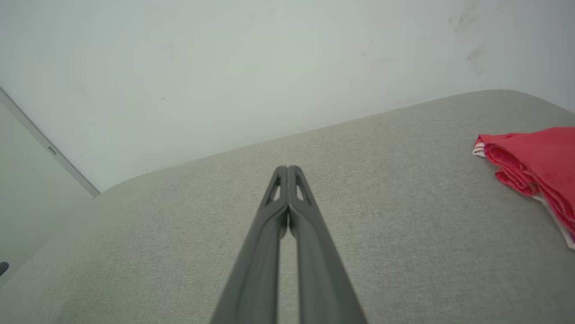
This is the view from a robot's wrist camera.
Prompt: hey which is further back, point (225, 220) or point (157, 57)
Answer in a sentence.
Response: My answer is point (157, 57).

Prompt: Who's farther from the camera here, point (398, 174) or point (107, 33)? Answer in a sentence.
Response: I'd go with point (107, 33).

Prompt: Which is the more distant of point (344, 146) and point (113, 47)? Tell me briefly.
Response: point (113, 47)

Prompt: Please report the distance between the lens and point (456, 245). Answer in a sentence.
Response: The camera is 7.7 inches from point (456, 245).

